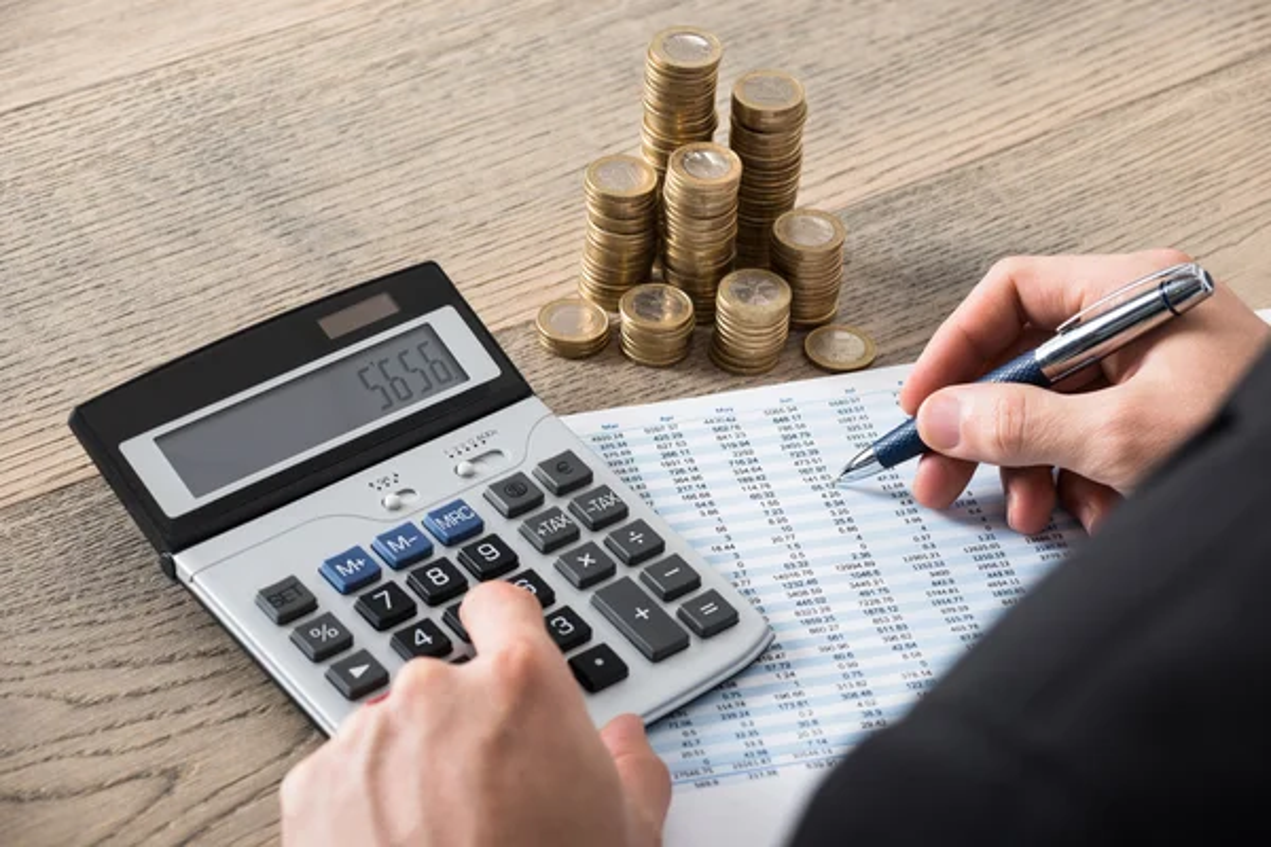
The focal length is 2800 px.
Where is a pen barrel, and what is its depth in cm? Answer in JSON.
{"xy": [914, 441], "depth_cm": 83.9}
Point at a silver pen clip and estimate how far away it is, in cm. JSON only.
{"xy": [1128, 295], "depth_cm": 83.5}
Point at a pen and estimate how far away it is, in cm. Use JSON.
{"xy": [1064, 352], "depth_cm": 82.5}
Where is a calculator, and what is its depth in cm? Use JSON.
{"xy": [401, 505], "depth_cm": 80.6}
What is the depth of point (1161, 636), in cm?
49.9
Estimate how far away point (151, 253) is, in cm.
91.7
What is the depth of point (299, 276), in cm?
91.4
